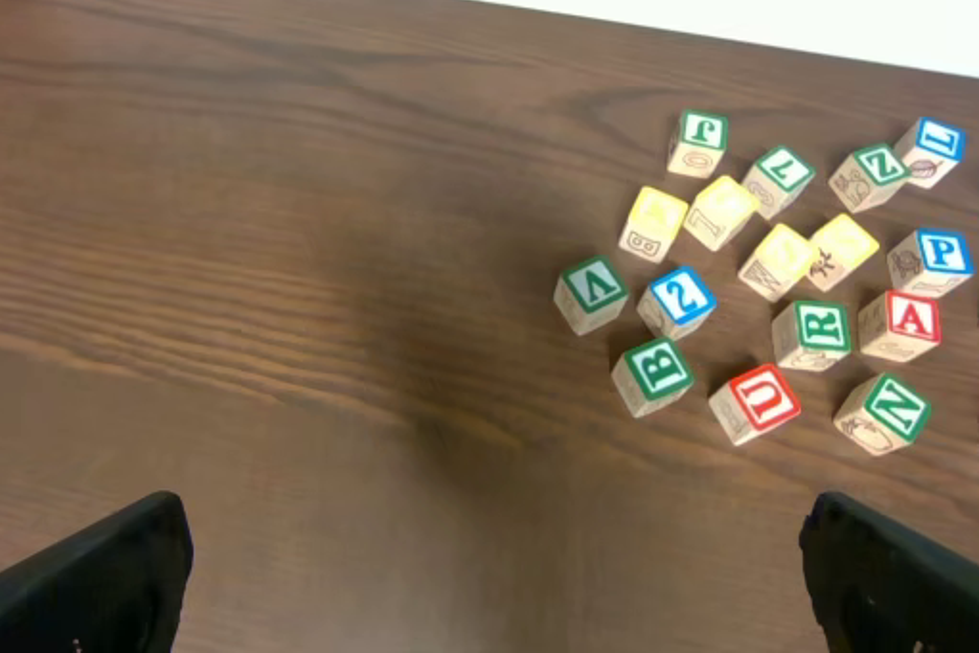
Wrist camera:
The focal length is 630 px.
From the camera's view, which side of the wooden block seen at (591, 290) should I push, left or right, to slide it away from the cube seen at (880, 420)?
right
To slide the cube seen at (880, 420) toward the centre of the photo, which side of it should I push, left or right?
right
